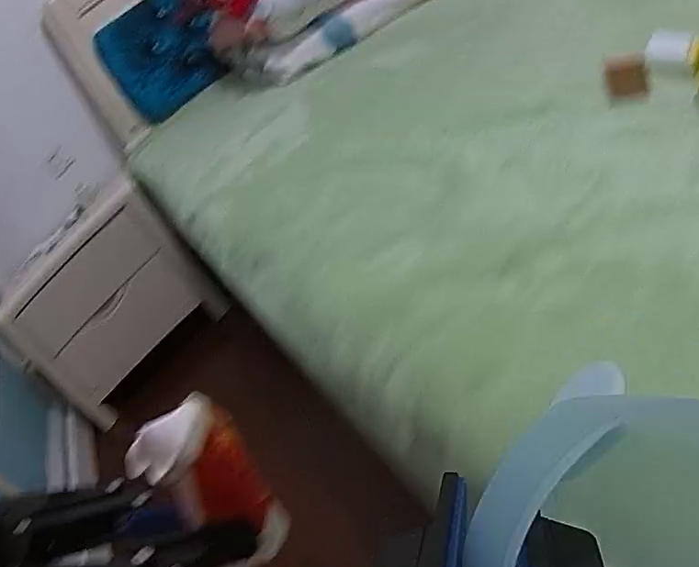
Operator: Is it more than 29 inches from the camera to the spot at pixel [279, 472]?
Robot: Yes.
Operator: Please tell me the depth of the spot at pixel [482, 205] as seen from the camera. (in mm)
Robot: Roughly 394 millimeters.
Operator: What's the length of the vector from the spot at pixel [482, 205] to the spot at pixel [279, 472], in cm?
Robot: Close to 86 centimeters.
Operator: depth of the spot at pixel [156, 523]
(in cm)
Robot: The spot at pixel [156, 523] sits about 23 centimeters away.
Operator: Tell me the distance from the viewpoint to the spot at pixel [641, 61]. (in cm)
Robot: 40 centimeters from the camera.
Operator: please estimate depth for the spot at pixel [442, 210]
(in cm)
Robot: The spot at pixel [442, 210] sits about 42 centimeters away.
